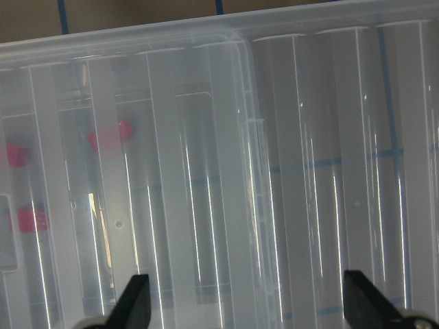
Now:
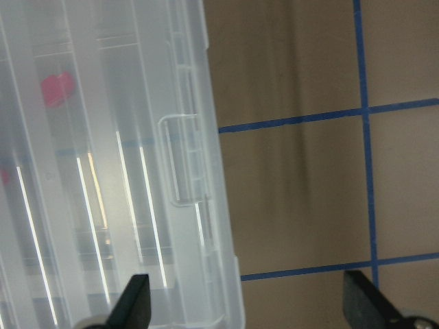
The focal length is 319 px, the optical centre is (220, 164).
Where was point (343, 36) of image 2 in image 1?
[372, 86]
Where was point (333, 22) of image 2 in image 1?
[362, 73]
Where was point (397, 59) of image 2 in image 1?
[421, 105]
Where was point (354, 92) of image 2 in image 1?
[384, 135]
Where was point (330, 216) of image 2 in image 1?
[367, 253]
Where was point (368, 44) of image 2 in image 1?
[395, 93]
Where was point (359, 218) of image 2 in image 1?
[394, 254]
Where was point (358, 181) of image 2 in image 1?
[391, 218]
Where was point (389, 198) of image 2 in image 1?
[421, 234]
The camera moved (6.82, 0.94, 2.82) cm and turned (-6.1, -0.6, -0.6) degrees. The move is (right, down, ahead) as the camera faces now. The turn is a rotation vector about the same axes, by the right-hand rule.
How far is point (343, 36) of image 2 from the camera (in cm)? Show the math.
In image 1: (372, 86)
Lens distortion: small
Corrected for the turn = (372, 86) rotated by (6.1, 0.6, 0.6) degrees = (382, 50)
Disparity in x = 382 − 343 = 39 px
Pixels from centre = 382 − 220 = 162 px
Depth = (focal length × move right − pixels from centre × move ahead) / disparity = (319 × 6.82 − 162 × 2.82) / 39 = (2175.58 − 456.84) / 39 = 1718.74 / 39 = 44.1 cm
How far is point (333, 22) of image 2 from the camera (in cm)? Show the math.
In image 1: (362, 73)
Lens distortion: small
Corrected for the turn = (362, 73) rotated by (6.1, 0.6, 0.6) degrees = (373, 36)
Disparity in x = 373 − 333 = 40 px
Pixels from centre = 373 − 220 = 153 px
Depth = (focal length × move right − pixels from centre × move ahead) / disparity = (319 × 6.82 − 153 × 2.82) / 40 = (2175.58 − 431.46) / 40 = 1744.12 / 40 = 43.6 cm
